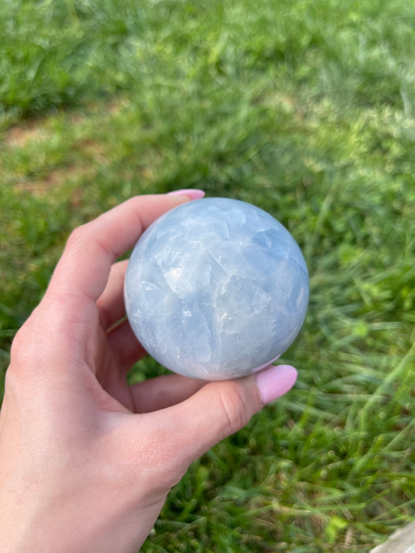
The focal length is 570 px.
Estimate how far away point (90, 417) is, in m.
0.203
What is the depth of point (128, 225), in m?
0.269
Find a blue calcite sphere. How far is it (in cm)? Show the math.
Pixel: (216, 289)
Opposite edges: (129, 319), (303, 259)
Size in pixels = sqrt((303 - 129)^2 + (319 - 259)^2) = 184 px
Physical size: about 6.8 cm
Distance = focal length * physical size / size in pixels = 570 * 6.8 / 184 = 21.1 cm
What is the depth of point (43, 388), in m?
0.204
